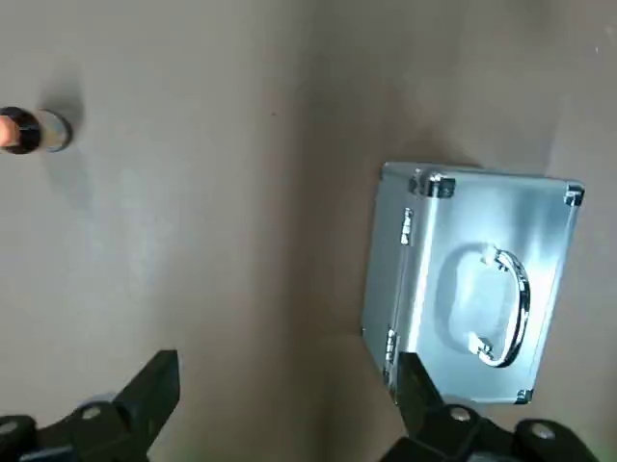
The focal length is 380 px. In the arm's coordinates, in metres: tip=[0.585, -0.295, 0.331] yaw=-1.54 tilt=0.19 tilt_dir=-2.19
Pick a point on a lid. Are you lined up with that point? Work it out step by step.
Lid: pixel (492, 280)
Going straight down, the gripper lands at: (268, 214)
Error right in the picture: about 0.213 m
Error up in the picture: about -0.044 m
Picture right, in the arm's axes = (cos(yaw), sin(yaw)) = (cos(-1.54), sin(-1.54)) = (0.031, -1.000)
Picture up, in the arm's axes = (-sin(yaw), cos(yaw)) = (1.000, 0.031)
Move = error right * picture right + error up * picture up = 0.213 * (0.031, -1.000) + (-0.044) * (1.000, 0.031) = (-0.037, -0.214) m
New position = tip + move = (0.585, -0.295) + (-0.037, -0.214) = (0.548, -0.509) m
Distance to move = sqrt((-0.037)^2 + (-0.214)^2) = 0.217 m
Lined up (within 0.02 m)? 0.217 >= 0.02, so no
